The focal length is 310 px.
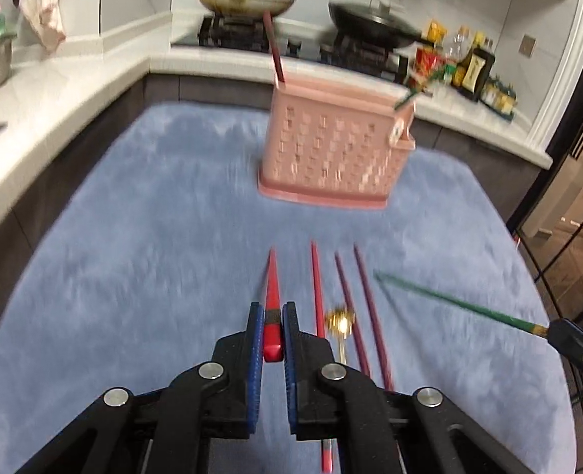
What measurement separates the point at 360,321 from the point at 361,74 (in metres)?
0.709

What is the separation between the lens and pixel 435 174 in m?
0.545

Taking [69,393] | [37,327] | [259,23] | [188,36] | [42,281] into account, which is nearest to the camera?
[69,393]

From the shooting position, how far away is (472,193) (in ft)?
1.760

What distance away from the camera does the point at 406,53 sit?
3.615 feet

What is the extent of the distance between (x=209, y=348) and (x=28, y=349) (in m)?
0.177

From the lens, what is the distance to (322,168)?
37.3cm

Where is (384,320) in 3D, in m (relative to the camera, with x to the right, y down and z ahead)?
(0.097, 0.086, 0.303)

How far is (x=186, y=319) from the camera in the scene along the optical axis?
0.261 metres

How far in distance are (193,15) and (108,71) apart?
0.731 m

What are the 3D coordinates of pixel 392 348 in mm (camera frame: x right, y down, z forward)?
(101, 110, 283)

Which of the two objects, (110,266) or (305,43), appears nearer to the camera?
(110,266)

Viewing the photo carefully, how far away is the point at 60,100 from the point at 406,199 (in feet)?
1.958

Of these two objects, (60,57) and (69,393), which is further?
(60,57)

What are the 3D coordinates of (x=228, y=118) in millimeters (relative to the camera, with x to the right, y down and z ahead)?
(-112, -214, 525)

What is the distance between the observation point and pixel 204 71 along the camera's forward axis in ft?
2.085

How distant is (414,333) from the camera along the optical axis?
0.981 ft

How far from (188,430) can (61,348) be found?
247 millimetres

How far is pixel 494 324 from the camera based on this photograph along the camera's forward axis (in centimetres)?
32.5

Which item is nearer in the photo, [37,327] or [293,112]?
[37,327]

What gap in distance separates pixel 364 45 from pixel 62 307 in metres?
1.034

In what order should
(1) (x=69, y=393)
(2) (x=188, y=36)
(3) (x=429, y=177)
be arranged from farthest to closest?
1. (2) (x=188, y=36)
2. (3) (x=429, y=177)
3. (1) (x=69, y=393)

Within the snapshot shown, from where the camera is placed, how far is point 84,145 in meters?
0.429
